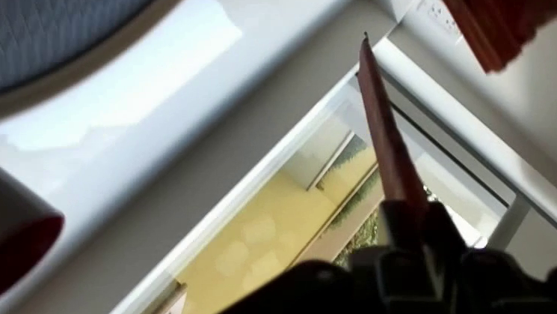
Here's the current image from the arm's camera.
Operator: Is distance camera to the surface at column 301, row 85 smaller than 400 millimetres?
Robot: no
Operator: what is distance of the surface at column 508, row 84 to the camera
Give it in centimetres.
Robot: 110.3
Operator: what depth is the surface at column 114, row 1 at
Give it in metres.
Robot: 0.421
